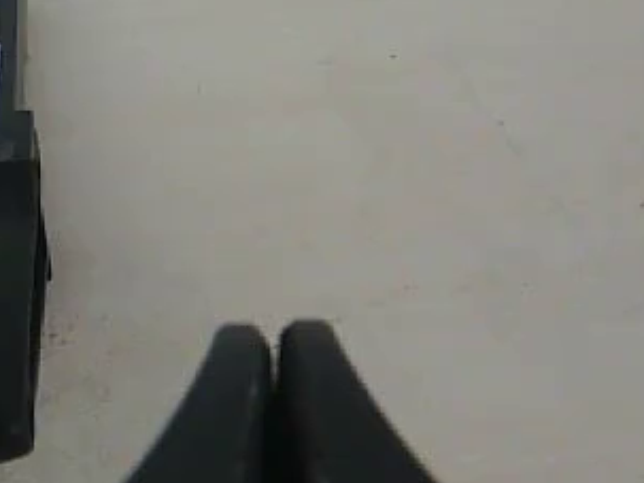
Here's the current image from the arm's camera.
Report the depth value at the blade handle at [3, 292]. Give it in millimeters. The blade handle at [3, 292] sits about 280 mm away.
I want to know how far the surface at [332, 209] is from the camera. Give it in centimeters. Estimated at 40.9 cm.
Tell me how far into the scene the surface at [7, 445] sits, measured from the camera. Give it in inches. 9.9 in from the camera.
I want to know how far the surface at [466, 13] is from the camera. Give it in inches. 20.5 in, roughly.
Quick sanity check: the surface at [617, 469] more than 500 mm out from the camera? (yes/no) No
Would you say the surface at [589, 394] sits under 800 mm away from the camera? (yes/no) Yes
